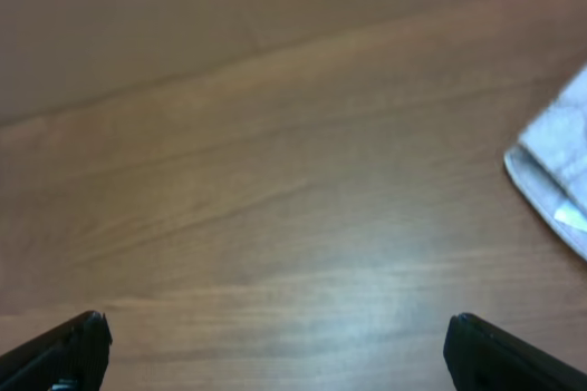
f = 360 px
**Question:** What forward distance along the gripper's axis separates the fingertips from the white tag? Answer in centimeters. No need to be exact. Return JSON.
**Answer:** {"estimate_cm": 24}

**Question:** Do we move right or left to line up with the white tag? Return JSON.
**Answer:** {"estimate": "right"}

